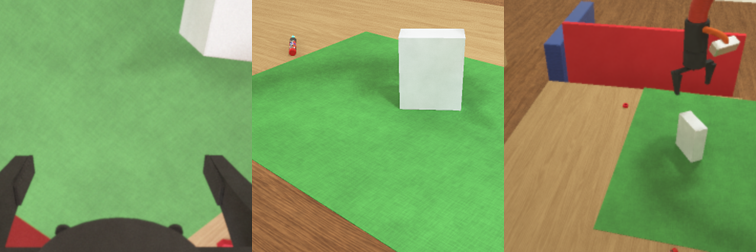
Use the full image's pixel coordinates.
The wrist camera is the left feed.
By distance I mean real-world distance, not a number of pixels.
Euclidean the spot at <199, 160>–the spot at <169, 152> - 0.03 metres
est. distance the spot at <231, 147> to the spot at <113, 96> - 0.12 metres
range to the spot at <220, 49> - 0.16 metres
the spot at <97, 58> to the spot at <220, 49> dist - 0.13 metres
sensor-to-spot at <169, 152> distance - 0.30 metres
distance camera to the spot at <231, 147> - 0.29 metres
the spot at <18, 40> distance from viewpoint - 0.26 metres
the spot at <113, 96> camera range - 0.28 metres
